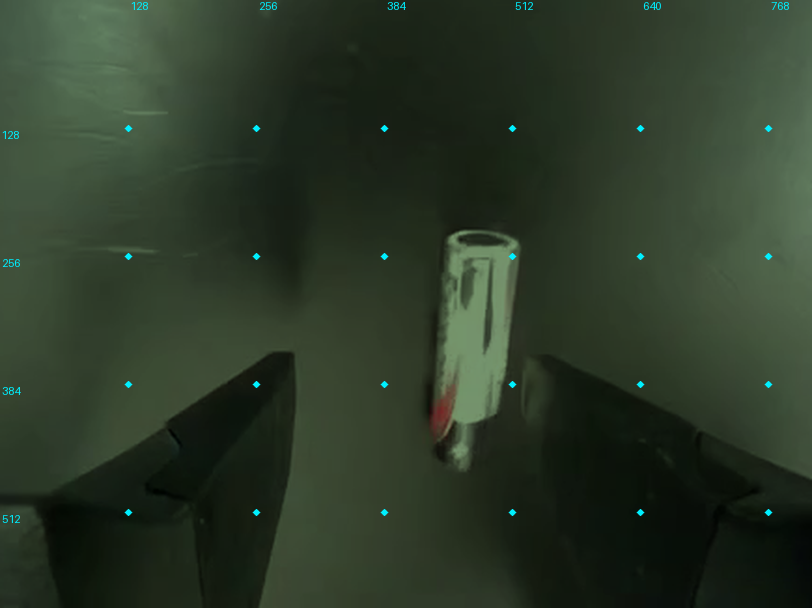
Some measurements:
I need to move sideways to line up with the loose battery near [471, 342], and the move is 15 millimeters right.
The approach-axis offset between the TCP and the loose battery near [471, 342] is 22 millimeters.
